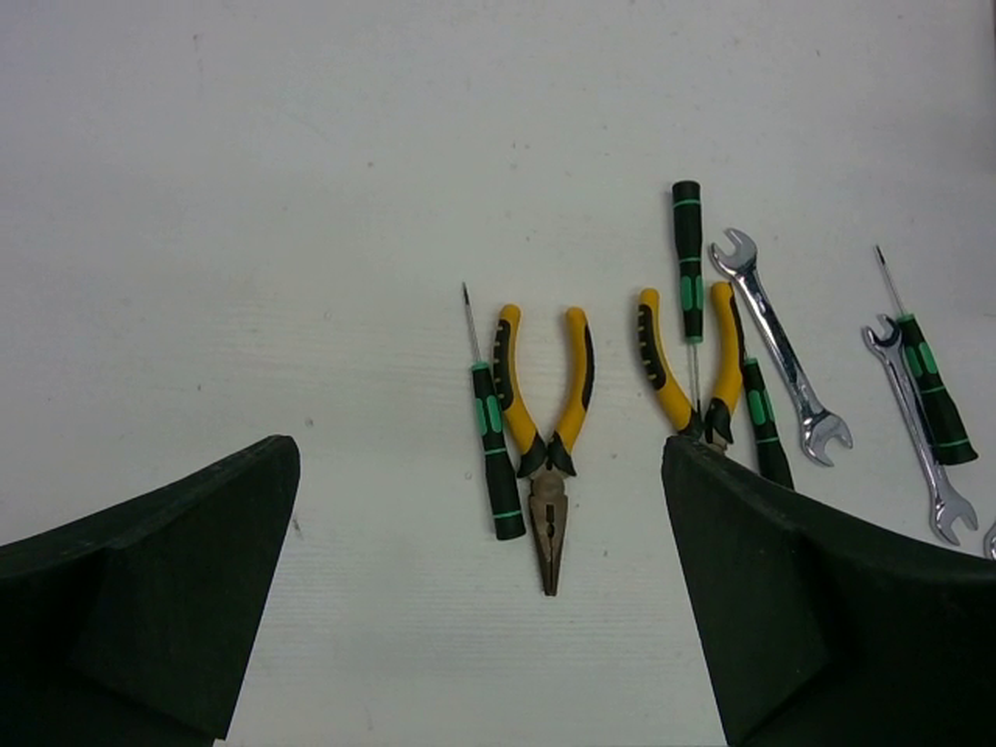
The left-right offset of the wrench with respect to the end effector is 17.4cm to the right.
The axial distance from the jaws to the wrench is 16.5cm.
